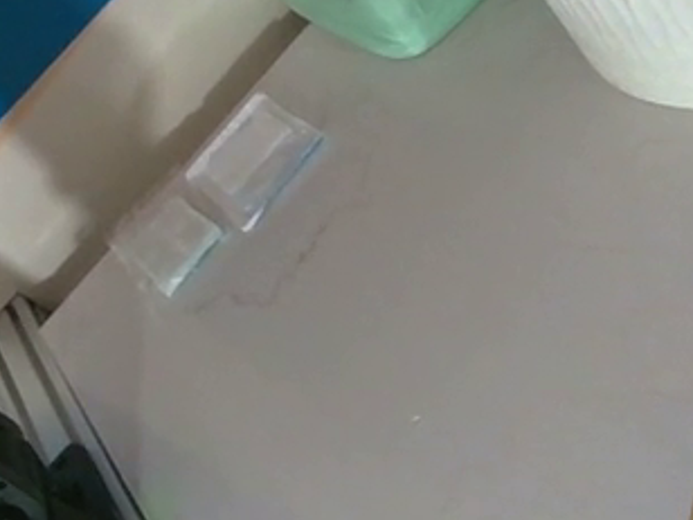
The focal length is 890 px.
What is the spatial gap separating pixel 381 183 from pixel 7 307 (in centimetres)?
39.4

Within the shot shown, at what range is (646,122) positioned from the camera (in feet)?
1.720

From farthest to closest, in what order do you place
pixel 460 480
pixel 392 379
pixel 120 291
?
pixel 120 291 > pixel 392 379 > pixel 460 480

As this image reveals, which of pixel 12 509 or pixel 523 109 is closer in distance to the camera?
pixel 12 509

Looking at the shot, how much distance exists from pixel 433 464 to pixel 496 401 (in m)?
0.047

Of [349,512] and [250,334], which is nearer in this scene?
[349,512]

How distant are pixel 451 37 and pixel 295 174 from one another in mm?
157

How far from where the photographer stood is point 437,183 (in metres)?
0.591

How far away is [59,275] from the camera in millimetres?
820

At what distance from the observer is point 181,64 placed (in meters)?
0.793

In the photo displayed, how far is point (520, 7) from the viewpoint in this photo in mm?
637

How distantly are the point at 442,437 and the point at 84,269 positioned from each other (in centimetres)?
46.2

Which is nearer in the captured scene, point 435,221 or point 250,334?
point 435,221

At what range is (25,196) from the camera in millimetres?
768

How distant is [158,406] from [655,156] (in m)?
0.365

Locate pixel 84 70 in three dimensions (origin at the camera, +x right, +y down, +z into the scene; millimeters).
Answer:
(-228, -164, 744)

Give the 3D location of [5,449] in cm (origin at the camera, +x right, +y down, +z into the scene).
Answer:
(-19.1, 10.6, 49.4)

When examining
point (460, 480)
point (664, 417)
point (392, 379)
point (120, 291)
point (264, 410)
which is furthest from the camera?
point (120, 291)

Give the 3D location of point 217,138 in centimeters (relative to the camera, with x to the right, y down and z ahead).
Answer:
(-11.1, -10.4, 74.4)

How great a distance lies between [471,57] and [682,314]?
26.4cm

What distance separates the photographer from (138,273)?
0.712m

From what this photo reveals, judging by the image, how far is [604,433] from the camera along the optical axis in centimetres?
44.4

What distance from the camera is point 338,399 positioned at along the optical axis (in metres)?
0.543
